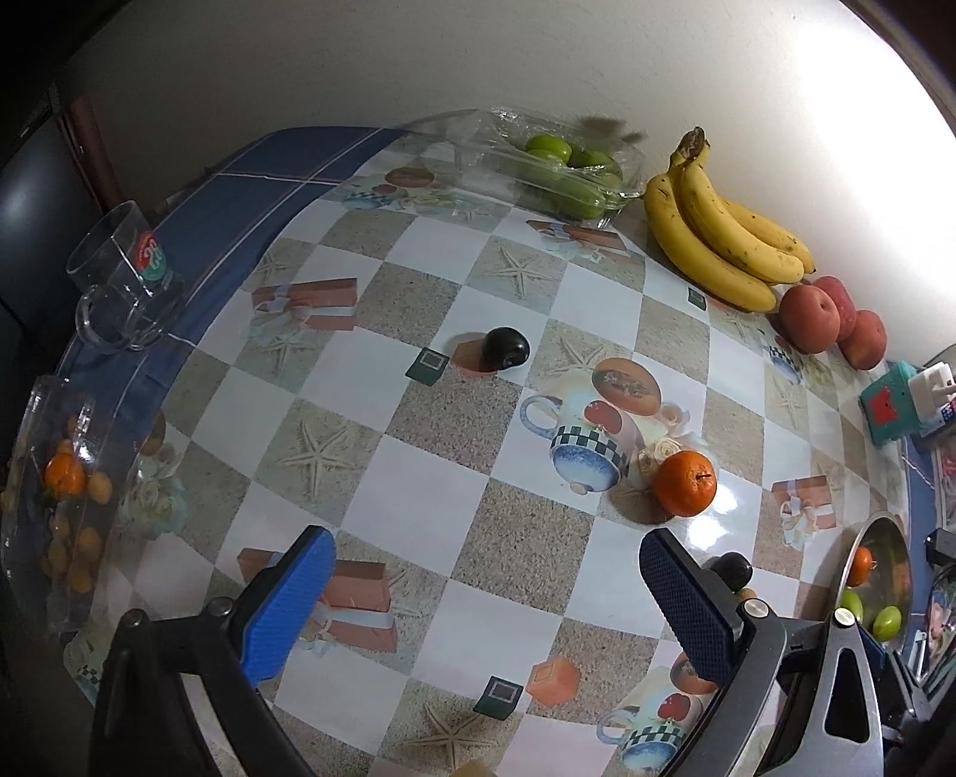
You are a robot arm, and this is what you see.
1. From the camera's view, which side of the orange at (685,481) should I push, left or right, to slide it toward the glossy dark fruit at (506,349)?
Right
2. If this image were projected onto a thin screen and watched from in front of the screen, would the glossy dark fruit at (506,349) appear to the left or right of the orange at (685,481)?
Left
